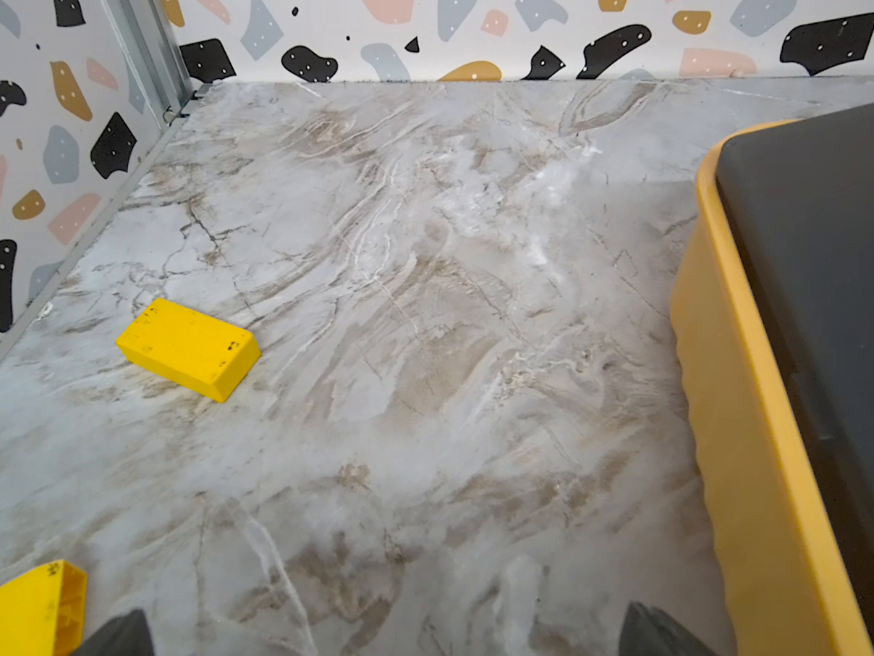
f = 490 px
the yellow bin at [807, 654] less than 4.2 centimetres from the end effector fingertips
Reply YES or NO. NO
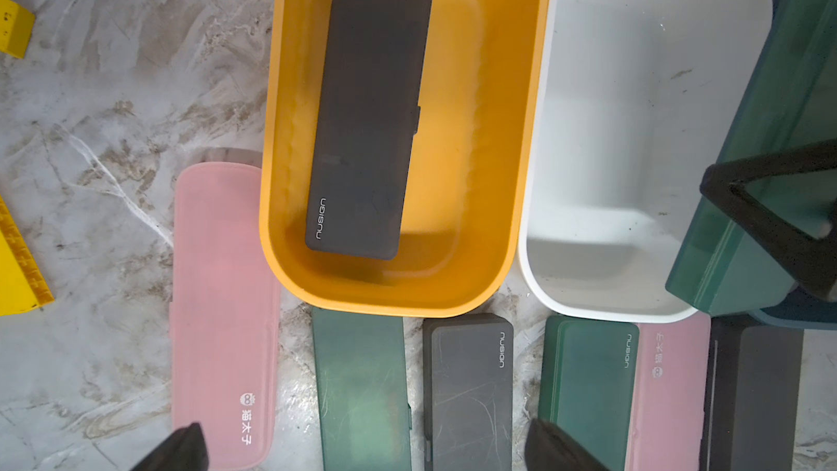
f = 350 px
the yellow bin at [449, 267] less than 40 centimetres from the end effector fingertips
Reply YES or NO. YES
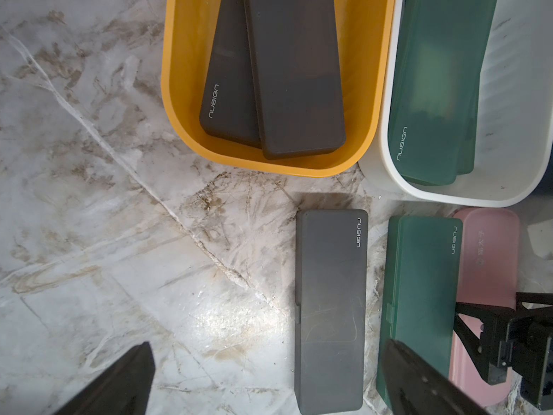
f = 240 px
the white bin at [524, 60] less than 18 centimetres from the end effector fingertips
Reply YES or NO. NO
